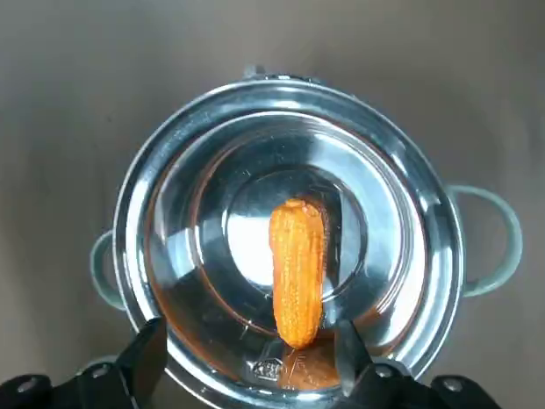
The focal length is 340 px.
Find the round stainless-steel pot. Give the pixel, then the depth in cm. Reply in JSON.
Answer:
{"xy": [130, 226], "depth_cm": 25.3}

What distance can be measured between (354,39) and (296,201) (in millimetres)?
174

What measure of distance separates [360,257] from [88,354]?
38.7cm

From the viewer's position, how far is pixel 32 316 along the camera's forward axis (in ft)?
1.53

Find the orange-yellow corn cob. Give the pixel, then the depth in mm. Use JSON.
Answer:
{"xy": [298, 272], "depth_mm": 273}

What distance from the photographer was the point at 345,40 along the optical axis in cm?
32.9

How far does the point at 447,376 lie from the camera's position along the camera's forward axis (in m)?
0.10

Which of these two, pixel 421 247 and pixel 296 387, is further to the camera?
pixel 296 387

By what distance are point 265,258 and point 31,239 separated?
341 millimetres

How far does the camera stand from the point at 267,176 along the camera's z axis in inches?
12.48

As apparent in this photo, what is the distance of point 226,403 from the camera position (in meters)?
0.25

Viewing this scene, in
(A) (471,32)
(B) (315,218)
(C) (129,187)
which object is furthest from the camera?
(A) (471,32)

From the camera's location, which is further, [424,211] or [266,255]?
[266,255]

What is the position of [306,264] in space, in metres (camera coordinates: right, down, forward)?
(0.027, 0.048, 0.273)

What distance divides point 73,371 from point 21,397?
460 mm

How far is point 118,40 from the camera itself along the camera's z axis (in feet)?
1.27

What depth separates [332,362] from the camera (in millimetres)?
275

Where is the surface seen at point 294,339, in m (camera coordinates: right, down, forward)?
(0.019, 0.115, 0.289)

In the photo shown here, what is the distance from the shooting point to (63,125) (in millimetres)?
419
